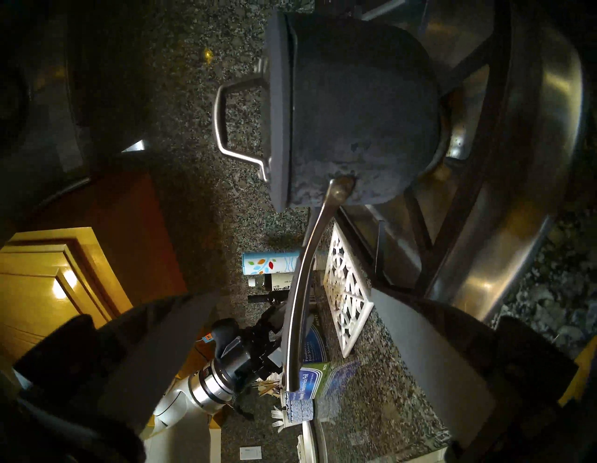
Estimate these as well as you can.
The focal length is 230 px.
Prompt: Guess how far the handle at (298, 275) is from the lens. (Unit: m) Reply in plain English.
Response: Close to 0.168m.

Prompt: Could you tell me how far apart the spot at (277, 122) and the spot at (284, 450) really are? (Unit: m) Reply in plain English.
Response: I get 1.514m.

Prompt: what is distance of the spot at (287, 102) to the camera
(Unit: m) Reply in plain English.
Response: The spot at (287, 102) sits about 0.110m away.

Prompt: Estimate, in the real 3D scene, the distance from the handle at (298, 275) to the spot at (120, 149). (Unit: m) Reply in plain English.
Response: Roughly 0.640m.

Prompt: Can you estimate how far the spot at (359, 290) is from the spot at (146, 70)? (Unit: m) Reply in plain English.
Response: About 0.650m apart.

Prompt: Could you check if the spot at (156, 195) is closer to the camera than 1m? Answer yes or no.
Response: Yes

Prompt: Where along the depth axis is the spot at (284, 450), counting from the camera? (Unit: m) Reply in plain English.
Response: About 1.009m from the camera.

